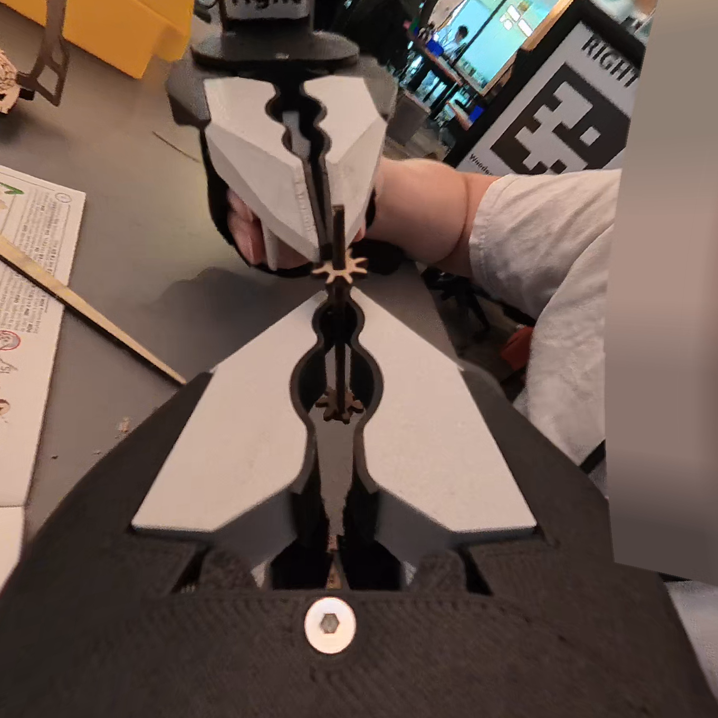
camera-to-spot at <390, 144> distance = 387.7 cm.
the spot at <306, 479> camera distance = 7.4 cm.
distance camera to the spot at <279, 166> = 11.6 cm.
the spot at <94, 411> distance from lens = 15.0 cm.
nearer the camera, the spot at <65, 384> or the spot at <552, 33> = The spot at <65, 384>.
camera-to-spot at <161, 313> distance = 19.4 cm.
Euclidean the spot at <552, 33>–the spot at <65, 384> = 76.8 cm.
